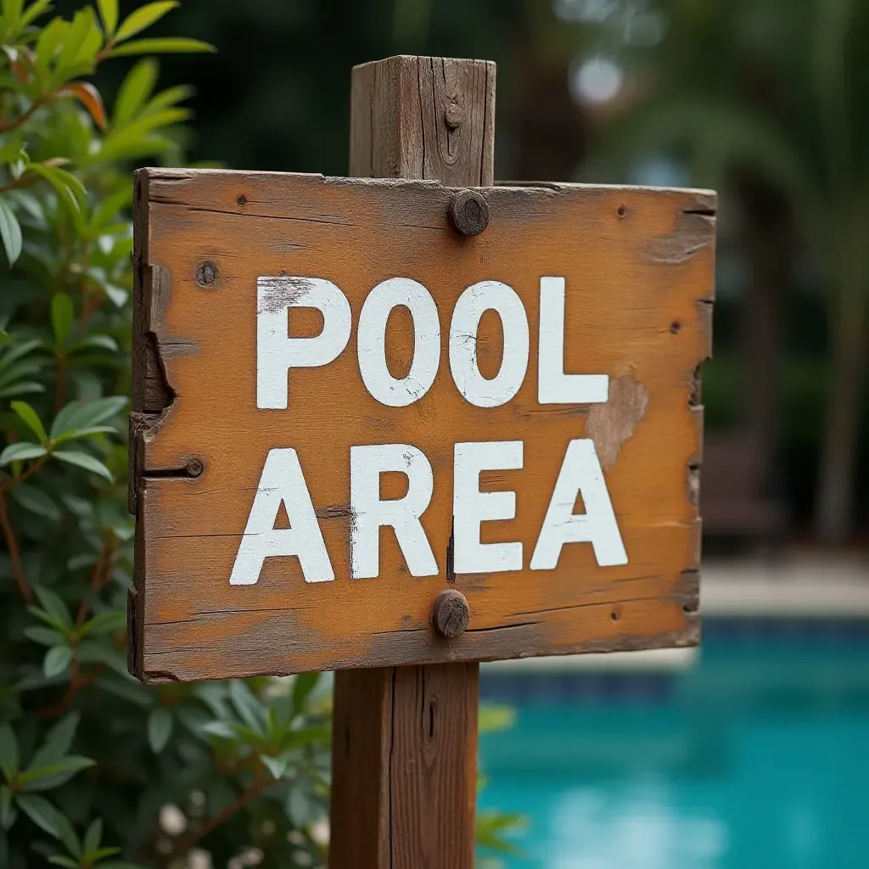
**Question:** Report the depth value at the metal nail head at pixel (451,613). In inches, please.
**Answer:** 69.7 in

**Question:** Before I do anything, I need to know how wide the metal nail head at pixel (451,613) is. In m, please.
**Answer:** 0.032 m

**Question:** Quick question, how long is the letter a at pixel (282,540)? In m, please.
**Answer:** 0.110 m

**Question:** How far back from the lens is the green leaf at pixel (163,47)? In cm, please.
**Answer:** 203.8 cm

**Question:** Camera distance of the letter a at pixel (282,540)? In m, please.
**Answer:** 1.703 m

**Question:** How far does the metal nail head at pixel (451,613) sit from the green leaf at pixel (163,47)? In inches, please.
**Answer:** 25.8 in

